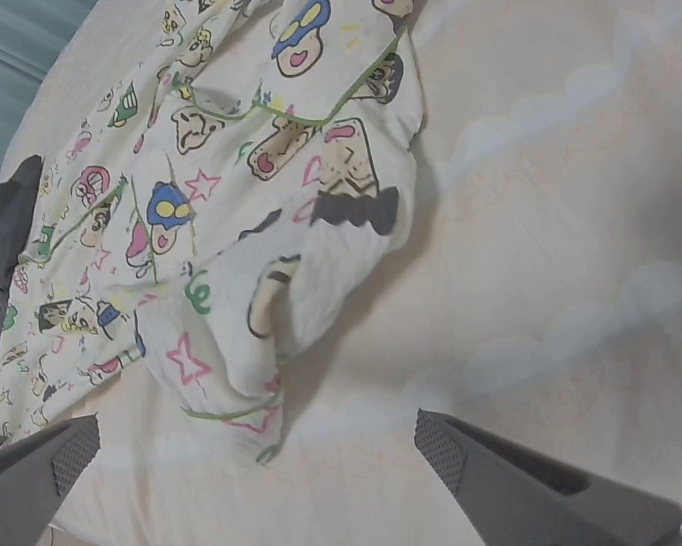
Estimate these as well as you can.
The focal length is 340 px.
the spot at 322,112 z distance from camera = 6 inches
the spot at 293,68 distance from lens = 6 inches
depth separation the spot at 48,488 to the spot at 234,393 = 3 inches
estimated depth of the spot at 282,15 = 8 inches
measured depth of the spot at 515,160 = 5 inches
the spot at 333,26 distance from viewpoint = 6 inches
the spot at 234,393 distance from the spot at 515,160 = 6 inches
